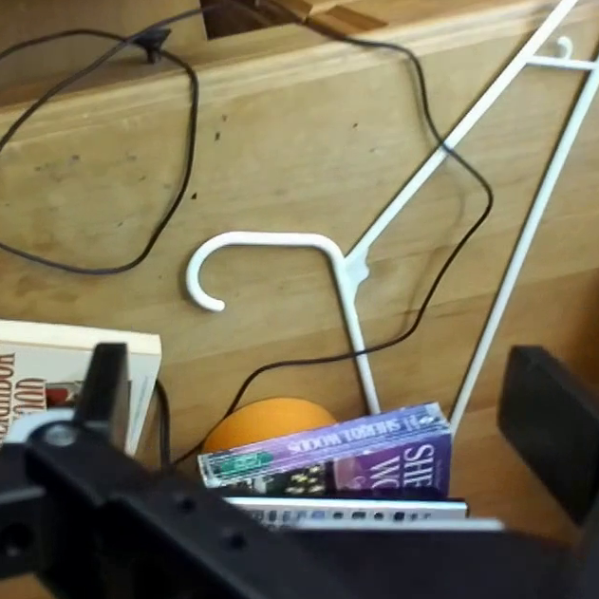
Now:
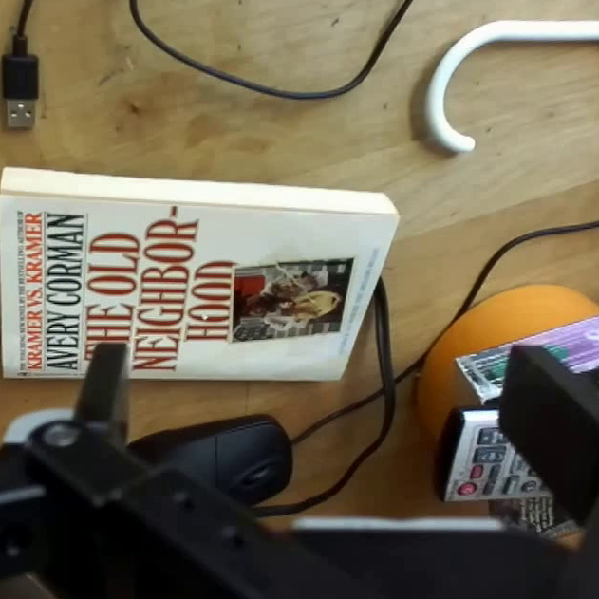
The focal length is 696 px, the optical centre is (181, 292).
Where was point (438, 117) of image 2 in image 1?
[195, 287]
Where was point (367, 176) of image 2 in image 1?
[151, 319]
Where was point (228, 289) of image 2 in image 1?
[41, 395]
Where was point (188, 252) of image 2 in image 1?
[9, 372]
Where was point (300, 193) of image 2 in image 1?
[93, 335]
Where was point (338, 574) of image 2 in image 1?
on the gripper
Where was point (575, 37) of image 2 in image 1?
[291, 243]
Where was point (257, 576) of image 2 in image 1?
on the gripper
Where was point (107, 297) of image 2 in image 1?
out of view
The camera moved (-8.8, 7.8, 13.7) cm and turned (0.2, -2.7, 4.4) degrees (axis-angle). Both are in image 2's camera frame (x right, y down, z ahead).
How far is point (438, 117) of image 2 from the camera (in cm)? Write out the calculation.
Match in image 1: (195, 287)
Lens distortion: small
With the camera's turn undone = (195, 287) rotated by (-0.2, 2.7, -4.4) degrees = (228, 287)
Shift in x = 228 − 438 = -210 px
Pixels from centre = 228 − 181 = 47 px
Depth = (focal length × move right − pixels from centre × move ahead) / shift = (696 × (-8.8) − 47 × 13.7) / (-210) = (-6124.8 − 643.9) / (-210) = -6768.7 / (-210) = 32.2 cm
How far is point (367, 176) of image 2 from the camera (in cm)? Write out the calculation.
Match in image 1: (151, 319)
Lens distortion: small
With the camera's turn undone = (151, 319) rotated by (-0.2, 2.7, -4.4) degrees = (186, 322)
Shift in x = 186 − 367 = -181 px
Pixels from centre = 186 − 181 = 5 px
Depth = (focal length × move right − pixels from centre × move ahead) / shift = (696 × (-8.8) − 5 × 13.7) / (-181) = (-6124.8 − 68.5) / (-181) = -6193.3 / (-181) = 34.2 cm
